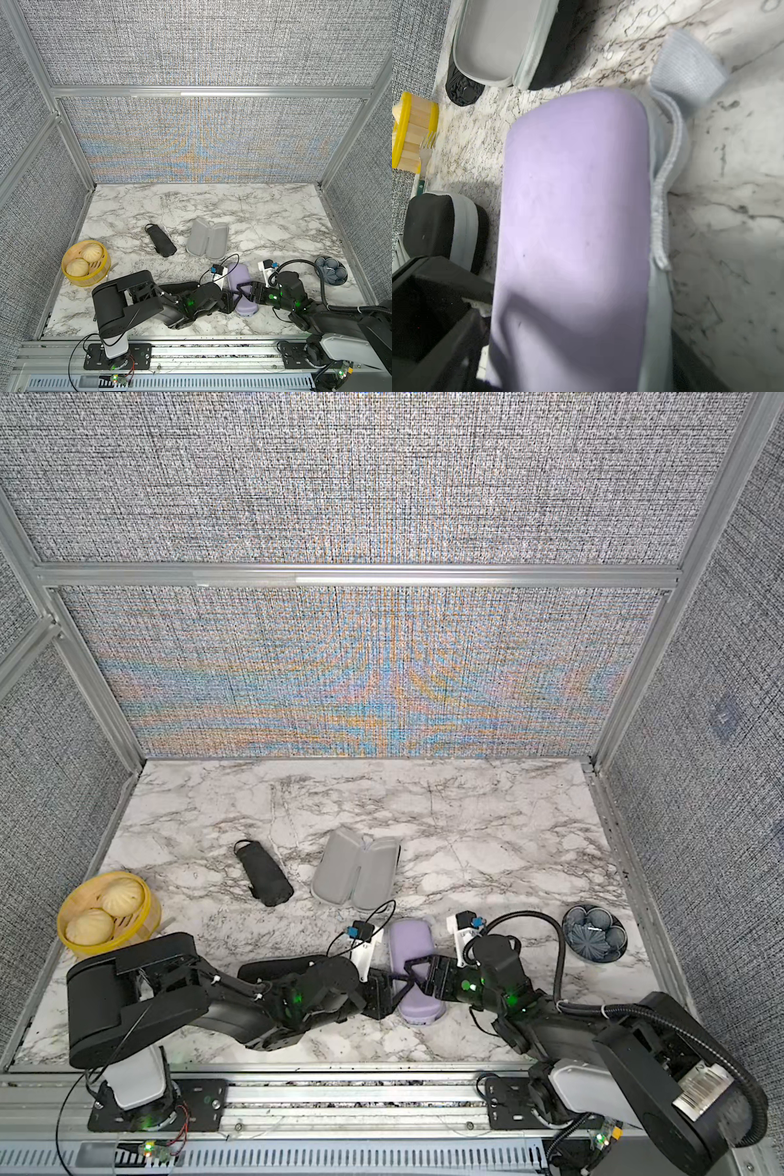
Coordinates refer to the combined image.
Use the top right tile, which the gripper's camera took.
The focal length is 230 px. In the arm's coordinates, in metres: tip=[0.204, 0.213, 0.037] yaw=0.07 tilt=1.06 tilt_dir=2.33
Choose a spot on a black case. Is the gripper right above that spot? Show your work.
Black case: at (437, 228)
Going straight down, the gripper lands at: (563, 325)
Error right in the image ≈ -0.160 m
Error up in the image ≈ 0.052 m
Image right, in the arm's axes = (cos(yaw), sin(yaw)) = (cos(0.07), sin(0.07)) = (0.998, 0.070)
Image up, in the arm's axes = (-sin(yaw), cos(yaw)) = (-0.070, 0.998)
Move = error right * image right + error up * image up = -0.160 * (0.998, 0.070) + 0.052 * (-0.070, 0.998) = (-0.163, 0.041) m
New position = tip + move = (0.204, 0.213) + (-0.163, 0.041) = (0.041, 0.254) m
Length of the move = sqrt((-0.163)^2 + 0.041^2) = 0.168 m
Lined up (within 0.02 m)? 0.168 >= 0.02, so no
